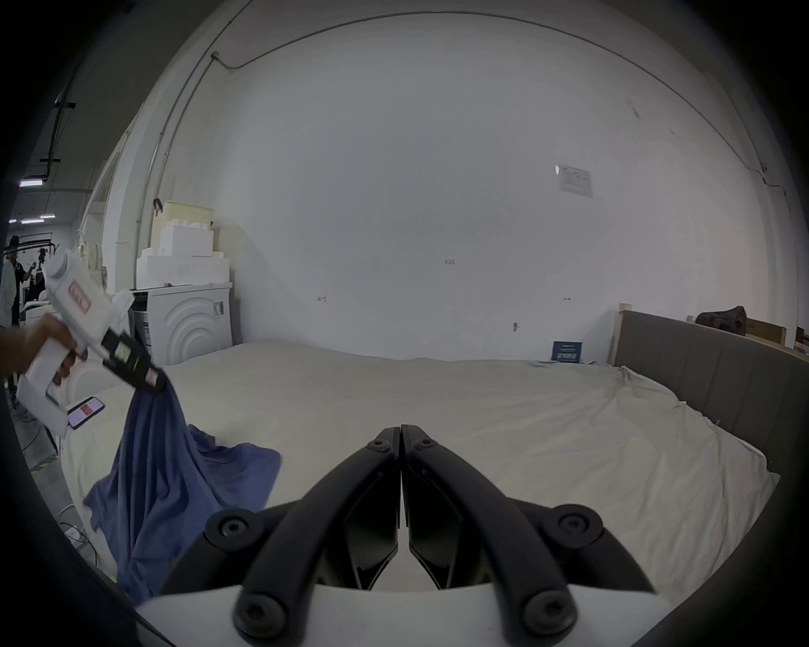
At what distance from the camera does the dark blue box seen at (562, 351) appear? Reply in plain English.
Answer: The dark blue box seen at (562, 351) lies at roughly 1054 mm from the camera.
